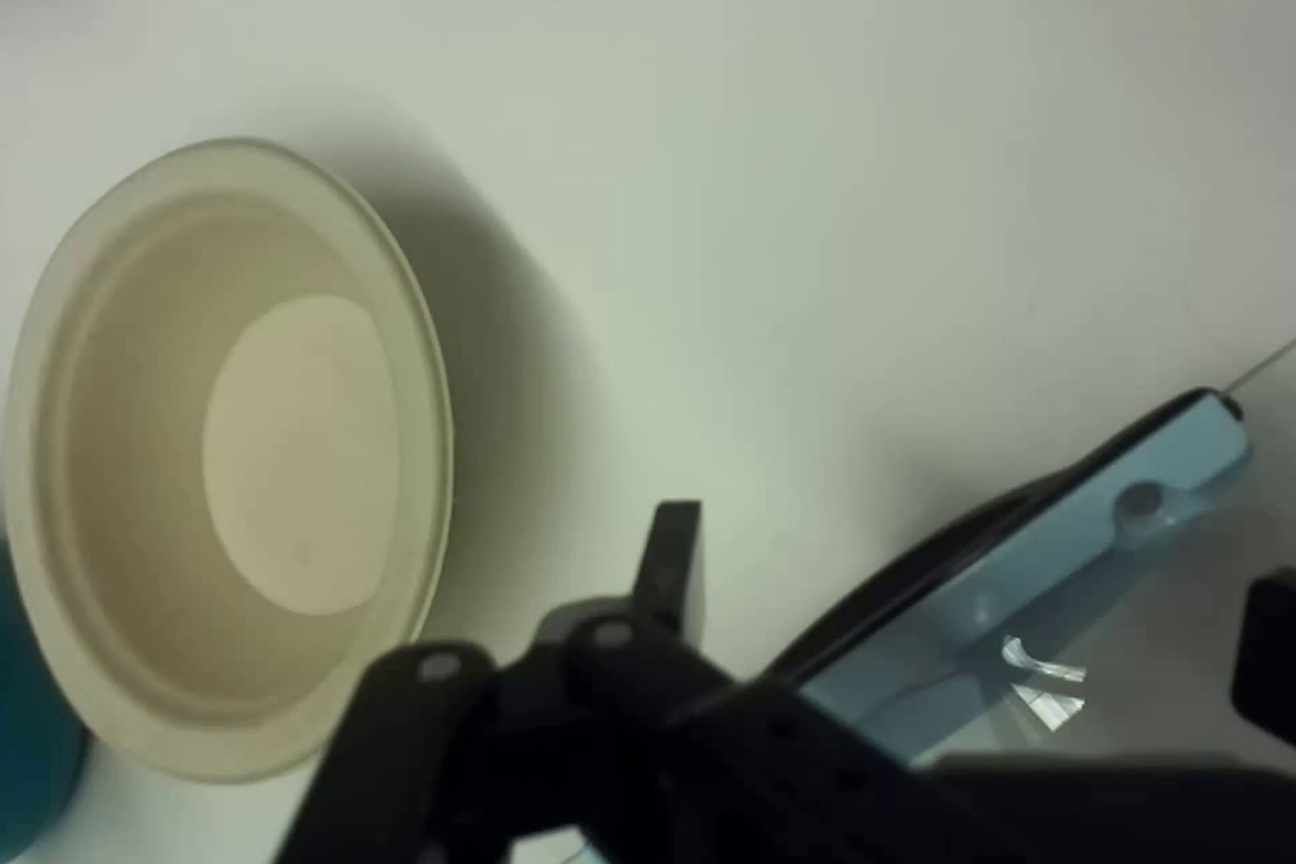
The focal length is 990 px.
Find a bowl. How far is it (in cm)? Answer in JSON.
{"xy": [232, 415], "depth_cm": 29.4}
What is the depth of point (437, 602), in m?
0.263
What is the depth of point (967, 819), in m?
0.078
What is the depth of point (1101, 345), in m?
0.196
